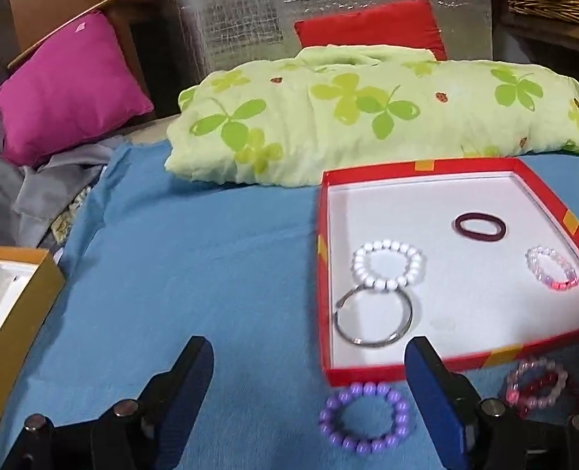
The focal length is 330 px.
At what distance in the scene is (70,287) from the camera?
0.383 m

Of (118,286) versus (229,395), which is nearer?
(229,395)

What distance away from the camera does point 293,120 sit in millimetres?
444

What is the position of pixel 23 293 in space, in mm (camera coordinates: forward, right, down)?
(316, -338, 66)

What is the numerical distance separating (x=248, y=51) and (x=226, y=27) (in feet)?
0.355

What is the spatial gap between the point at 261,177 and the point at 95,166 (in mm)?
411

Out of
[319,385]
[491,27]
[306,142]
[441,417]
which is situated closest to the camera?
[441,417]

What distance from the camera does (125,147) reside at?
23.41 inches

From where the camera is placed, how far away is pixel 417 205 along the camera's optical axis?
13.90 inches

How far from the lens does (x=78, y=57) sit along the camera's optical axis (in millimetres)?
587

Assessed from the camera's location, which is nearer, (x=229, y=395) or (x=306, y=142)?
(x=229, y=395)

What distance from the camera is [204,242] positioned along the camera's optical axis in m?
0.394

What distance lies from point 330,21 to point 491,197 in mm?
753

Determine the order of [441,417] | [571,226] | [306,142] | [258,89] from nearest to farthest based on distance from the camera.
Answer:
[441,417] → [571,226] → [306,142] → [258,89]

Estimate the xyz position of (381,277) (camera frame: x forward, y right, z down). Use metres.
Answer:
(0.284, 0.081, 0.037)

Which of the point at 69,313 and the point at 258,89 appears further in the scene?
the point at 258,89

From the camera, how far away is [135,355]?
0.894ft

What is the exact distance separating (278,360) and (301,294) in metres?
0.070

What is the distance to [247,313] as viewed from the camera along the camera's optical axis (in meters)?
0.289

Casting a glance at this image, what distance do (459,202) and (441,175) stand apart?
0.185 feet

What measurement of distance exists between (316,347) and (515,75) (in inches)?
20.07

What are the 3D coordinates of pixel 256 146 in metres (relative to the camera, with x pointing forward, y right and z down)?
(0.433, -0.044, -0.119)

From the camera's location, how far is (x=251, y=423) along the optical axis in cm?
20.5
